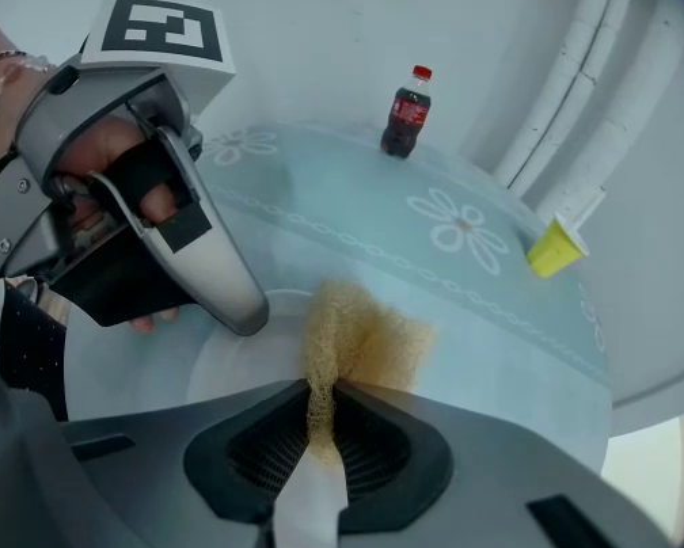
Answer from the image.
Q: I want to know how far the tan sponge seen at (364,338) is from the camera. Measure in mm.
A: About 121 mm.
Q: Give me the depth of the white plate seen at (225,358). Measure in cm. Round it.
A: 10 cm.
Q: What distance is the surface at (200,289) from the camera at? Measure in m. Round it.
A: About 0.08 m.
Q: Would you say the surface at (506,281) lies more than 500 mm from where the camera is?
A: no
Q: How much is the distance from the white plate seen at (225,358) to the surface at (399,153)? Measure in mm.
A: That's roughly 395 mm.
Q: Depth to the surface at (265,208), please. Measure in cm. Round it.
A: I'd say 19 cm.
